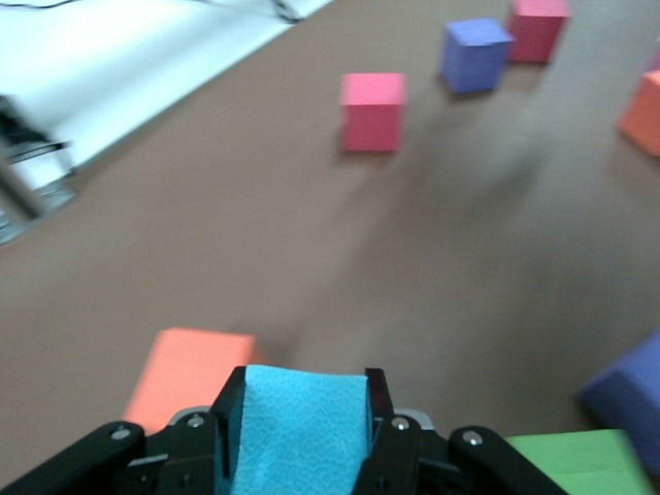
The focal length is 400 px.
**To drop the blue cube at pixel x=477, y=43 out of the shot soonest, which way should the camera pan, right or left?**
left

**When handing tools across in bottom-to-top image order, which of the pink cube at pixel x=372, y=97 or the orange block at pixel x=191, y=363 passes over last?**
the pink cube

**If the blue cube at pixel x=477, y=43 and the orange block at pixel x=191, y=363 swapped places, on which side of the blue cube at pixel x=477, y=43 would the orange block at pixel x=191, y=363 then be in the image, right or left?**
right

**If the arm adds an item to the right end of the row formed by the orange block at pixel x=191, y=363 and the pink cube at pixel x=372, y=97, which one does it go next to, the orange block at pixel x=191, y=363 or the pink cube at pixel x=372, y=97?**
the pink cube

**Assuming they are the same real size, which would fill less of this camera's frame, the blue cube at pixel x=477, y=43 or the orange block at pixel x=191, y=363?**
the blue cube

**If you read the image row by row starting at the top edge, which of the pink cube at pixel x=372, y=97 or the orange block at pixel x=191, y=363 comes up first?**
the pink cube

